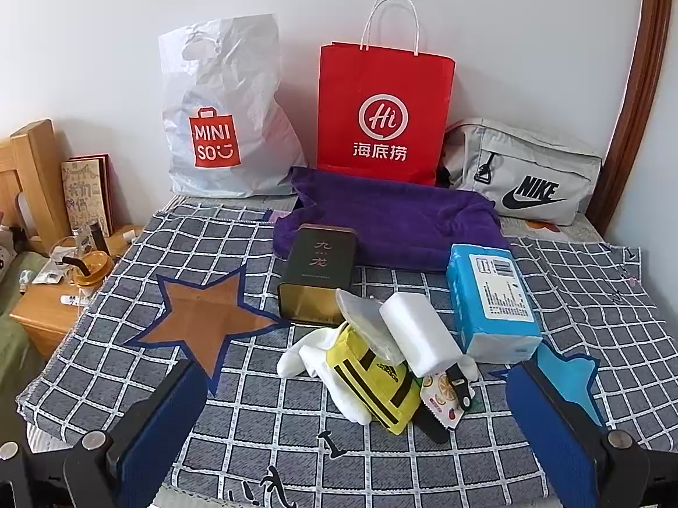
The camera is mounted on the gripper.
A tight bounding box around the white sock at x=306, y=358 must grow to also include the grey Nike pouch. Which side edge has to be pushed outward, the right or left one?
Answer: right
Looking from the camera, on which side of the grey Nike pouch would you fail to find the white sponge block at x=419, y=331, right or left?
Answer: right
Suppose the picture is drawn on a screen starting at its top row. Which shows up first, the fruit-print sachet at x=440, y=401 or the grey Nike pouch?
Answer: the grey Nike pouch
